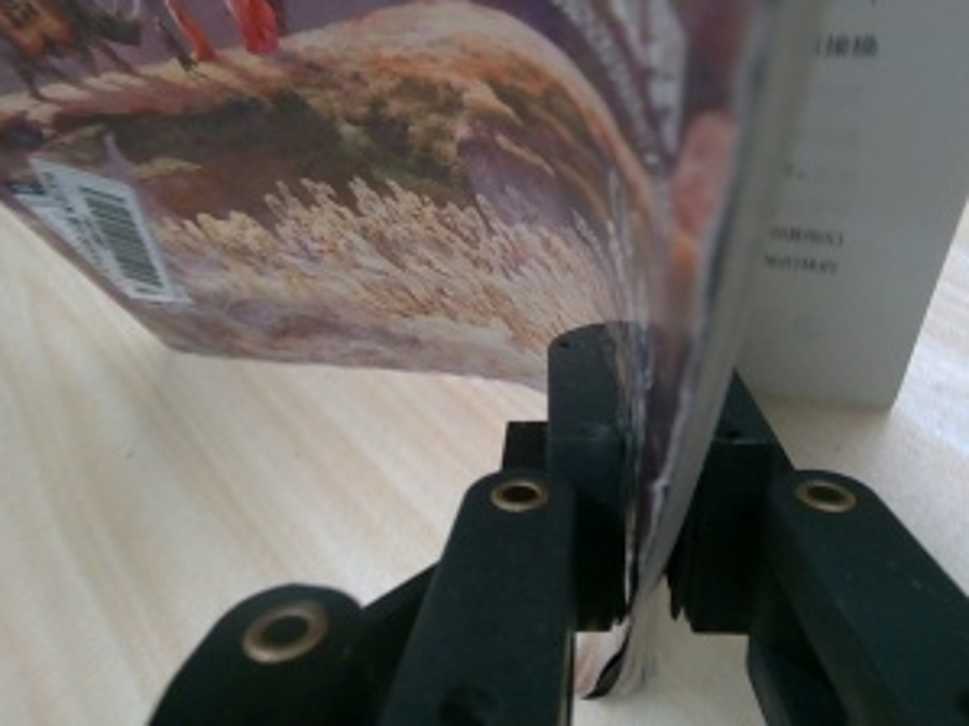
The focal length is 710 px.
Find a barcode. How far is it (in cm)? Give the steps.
Pixel: (89, 205)
Edges: (35, 159), (170, 279)
Span in the image = √((170 − 35)² + (279 − 159)²) = 181 px
Real span ≈ 3.9 cm
Distance = focal length × real span / span in the image = 710 × 3.9 / 181 = 15.3 cm
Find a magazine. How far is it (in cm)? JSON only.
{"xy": [384, 157], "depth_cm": 9.7}
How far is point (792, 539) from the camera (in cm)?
6.5
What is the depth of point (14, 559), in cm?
16.9
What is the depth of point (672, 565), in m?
0.08
